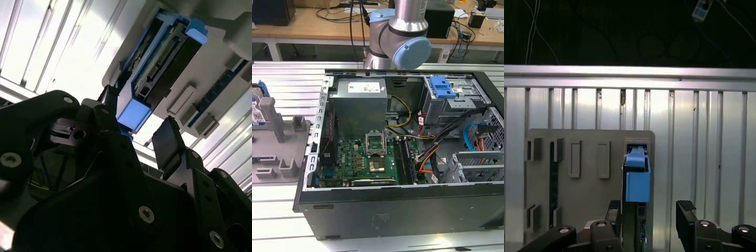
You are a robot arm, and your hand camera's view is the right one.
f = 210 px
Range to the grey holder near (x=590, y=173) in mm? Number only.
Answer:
335
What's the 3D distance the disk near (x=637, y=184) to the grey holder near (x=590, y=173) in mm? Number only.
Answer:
170
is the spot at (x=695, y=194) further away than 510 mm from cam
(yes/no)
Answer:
no
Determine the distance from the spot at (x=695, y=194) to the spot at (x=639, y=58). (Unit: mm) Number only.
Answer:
962
